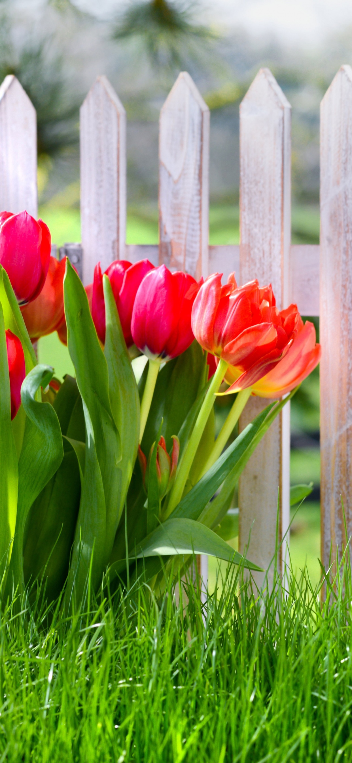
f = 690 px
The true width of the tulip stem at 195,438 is 0.007 metres.
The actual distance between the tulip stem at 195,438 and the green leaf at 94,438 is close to 0.074 metres.
